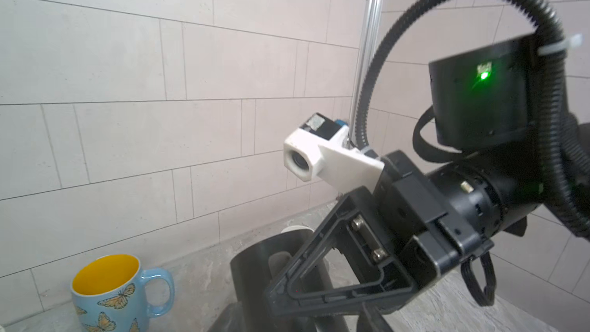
Say whether the arm needs to shift left or right to align with the butterfly mug.
left
How far does the hand have to reach forward to get level with the butterfly mug? (in mm) Digits only.
189
